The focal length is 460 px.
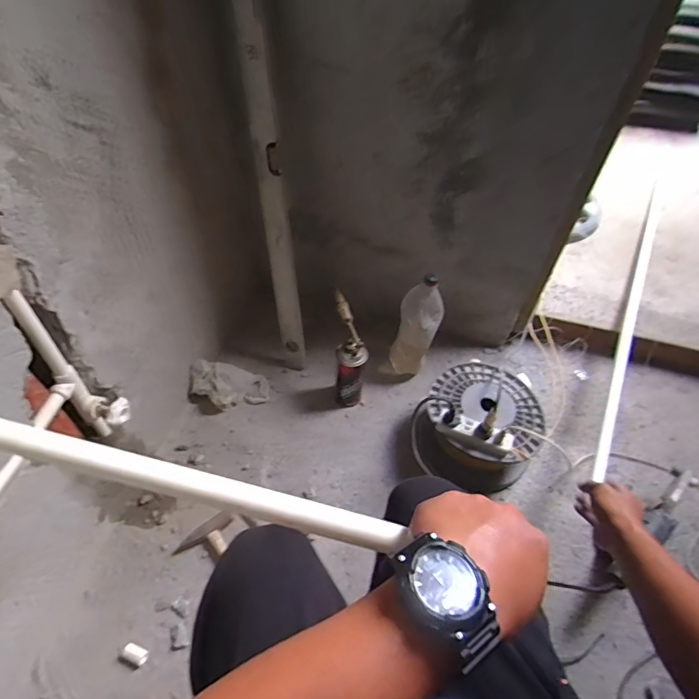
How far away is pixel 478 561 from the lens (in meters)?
0.27

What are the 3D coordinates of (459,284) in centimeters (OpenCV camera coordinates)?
(28.2, -16.7, 117.1)

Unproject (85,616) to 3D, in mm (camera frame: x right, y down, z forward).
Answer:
(-468, 472, 807)

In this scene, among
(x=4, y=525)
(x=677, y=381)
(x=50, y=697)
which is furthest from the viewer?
(x=677, y=381)

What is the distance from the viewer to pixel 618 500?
2.188 feet

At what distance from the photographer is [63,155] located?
607 millimetres

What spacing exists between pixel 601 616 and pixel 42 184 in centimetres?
114.3

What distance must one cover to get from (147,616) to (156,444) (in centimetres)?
32.8

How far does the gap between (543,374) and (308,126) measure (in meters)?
0.86

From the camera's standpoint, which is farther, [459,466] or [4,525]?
[459,466]

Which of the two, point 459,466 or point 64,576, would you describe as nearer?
point 64,576

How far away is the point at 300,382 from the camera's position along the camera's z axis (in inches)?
46.90

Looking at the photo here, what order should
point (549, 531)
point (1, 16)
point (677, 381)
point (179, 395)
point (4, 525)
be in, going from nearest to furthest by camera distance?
point (1, 16)
point (4, 525)
point (549, 531)
point (179, 395)
point (677, 381)

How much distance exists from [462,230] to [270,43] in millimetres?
576

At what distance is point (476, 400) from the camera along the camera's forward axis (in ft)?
3.17

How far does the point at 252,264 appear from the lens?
1211 millimetres

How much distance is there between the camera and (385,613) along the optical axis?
0.23 meters

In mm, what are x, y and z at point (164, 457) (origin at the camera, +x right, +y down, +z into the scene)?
(-410, 239, 1009)

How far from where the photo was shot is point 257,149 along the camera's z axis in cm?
89.9

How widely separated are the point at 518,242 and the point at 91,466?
1.06m

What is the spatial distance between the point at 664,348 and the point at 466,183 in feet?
2.23

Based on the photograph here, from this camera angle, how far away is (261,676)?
21.2 cm

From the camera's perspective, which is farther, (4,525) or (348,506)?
(348,506)
